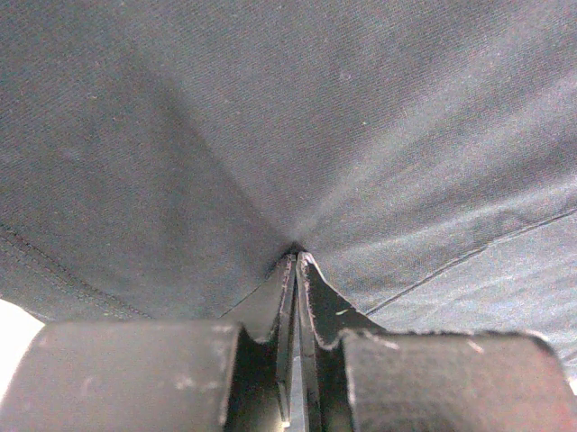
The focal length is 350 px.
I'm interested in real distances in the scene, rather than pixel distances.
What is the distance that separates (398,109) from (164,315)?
0.433 ft

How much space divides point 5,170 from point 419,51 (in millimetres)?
129

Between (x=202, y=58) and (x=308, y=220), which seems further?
(x=308, y=220)

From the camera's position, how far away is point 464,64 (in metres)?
0.106

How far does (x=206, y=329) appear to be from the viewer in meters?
0.034

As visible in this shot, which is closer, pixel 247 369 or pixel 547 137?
pixel 247 369

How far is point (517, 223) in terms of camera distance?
150mm

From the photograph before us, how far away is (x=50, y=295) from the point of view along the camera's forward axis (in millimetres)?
137

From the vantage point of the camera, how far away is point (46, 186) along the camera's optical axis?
112 mm

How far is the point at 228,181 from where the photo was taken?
0.399 ft

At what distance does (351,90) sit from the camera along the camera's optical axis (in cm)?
10.6

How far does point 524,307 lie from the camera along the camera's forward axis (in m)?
0.190

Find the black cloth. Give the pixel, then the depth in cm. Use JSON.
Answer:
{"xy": [270, 116], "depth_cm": 10.9}

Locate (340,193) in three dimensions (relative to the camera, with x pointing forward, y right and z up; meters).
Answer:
(0.131, 0.017, 0.008)

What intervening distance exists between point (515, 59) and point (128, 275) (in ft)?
0.514

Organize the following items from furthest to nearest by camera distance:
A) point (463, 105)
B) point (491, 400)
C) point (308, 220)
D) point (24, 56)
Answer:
point (308, 220) → point (463, 105) → point (24, 56) → point (491, 400)

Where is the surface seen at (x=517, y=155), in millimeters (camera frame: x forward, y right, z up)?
(128, 82, 23)

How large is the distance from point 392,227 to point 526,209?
0.187ft
